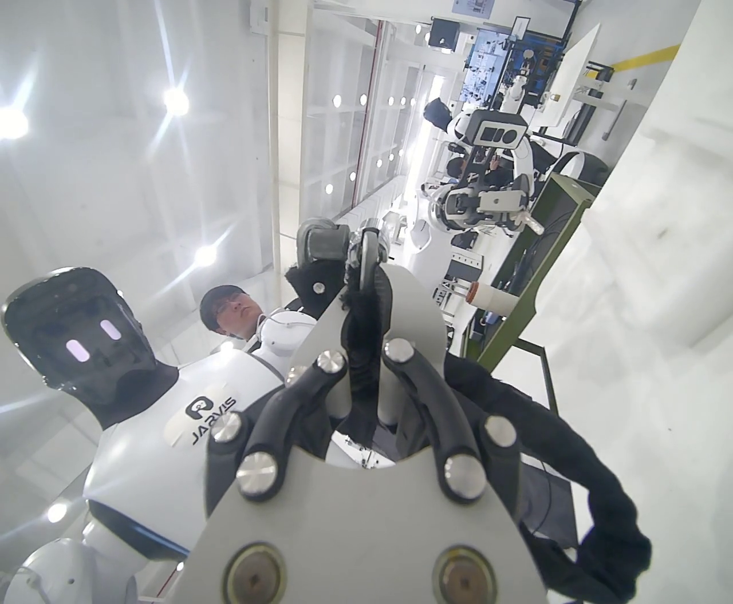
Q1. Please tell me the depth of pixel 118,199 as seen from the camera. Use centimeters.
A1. 276.9

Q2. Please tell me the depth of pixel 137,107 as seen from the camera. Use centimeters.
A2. 256.9

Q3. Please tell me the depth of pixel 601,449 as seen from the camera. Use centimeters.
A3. 27.5

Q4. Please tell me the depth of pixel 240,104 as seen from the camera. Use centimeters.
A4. 344.7

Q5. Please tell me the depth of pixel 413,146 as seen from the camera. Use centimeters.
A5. 607.2

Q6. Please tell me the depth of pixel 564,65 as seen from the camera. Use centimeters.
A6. 200.8

